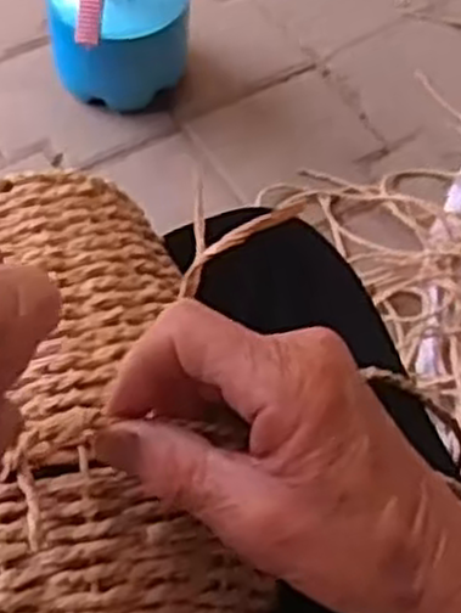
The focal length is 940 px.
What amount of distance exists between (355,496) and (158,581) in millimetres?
81

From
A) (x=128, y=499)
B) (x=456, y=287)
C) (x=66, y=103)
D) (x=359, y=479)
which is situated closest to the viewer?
(x=359, y=479)

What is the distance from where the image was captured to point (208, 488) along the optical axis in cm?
29.5

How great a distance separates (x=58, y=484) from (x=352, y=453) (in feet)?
0.331

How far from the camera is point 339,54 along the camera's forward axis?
1.203m

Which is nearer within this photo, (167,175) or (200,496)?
(200,496)

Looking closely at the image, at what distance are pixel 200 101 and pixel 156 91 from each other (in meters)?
0.070

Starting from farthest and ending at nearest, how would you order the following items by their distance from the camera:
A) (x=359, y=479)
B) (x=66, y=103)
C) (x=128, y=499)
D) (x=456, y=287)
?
1. (x=66, y=103)
2. (x=456, y=287)
3. (x=128, y=499)
4. (x=359, y=479)

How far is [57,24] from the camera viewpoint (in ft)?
3.299

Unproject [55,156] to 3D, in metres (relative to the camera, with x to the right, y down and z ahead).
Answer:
(-0.202, -0.172, 1.059)

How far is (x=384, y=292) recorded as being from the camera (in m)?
0.978

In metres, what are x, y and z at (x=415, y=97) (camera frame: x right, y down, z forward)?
(0.230, -0.259, 1.165)

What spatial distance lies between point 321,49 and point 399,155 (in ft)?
0.618

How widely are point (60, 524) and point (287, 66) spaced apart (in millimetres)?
939

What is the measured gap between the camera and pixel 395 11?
48.79 inches

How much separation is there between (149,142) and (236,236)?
77.4cm

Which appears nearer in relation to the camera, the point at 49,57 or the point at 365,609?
the point at 365,609

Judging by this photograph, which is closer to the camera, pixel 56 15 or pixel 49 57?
pixel 56 15

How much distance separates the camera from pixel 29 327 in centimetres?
24.3

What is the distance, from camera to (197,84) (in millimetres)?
1137

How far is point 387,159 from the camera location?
1127mm

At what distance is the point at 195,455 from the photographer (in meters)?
0.300

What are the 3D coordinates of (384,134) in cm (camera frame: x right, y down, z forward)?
(19.0, -21.2, 115.7)
